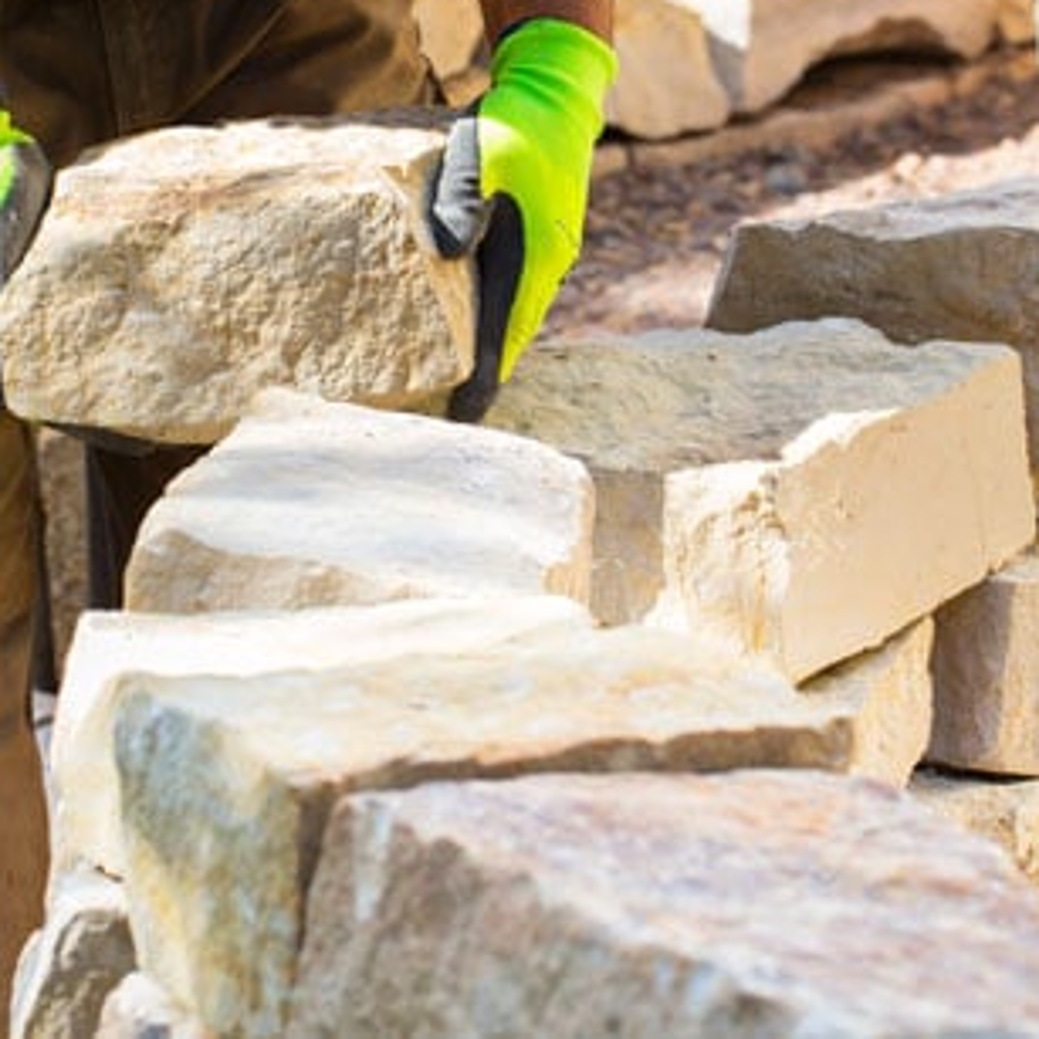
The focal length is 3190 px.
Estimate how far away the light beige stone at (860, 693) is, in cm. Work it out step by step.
Endpoints: (804, 694), (934, 623)
Real size: about 12.9 cm
Size in pixels = sqrt((934 - 804)^2 + (694 - 623)^2) = 148 px
Depth = focal length * real size / size in pixels = 3190 * 12.9 / 148 = 278.0 cm
